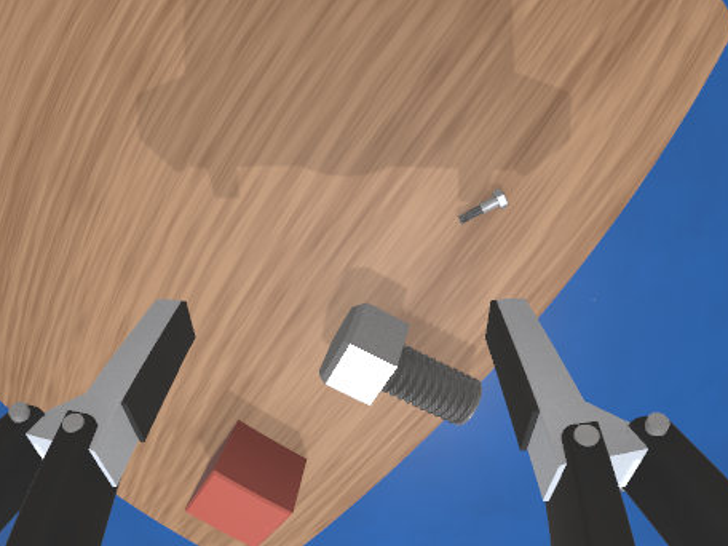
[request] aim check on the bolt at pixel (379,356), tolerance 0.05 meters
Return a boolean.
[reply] True
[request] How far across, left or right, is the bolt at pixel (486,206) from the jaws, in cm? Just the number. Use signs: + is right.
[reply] 4.9
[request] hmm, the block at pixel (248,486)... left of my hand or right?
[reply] left
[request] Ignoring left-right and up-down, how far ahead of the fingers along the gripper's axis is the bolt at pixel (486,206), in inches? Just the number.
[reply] 2.0
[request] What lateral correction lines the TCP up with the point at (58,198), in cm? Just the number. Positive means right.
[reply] -12.9
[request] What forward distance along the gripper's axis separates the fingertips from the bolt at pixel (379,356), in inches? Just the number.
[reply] 0.8
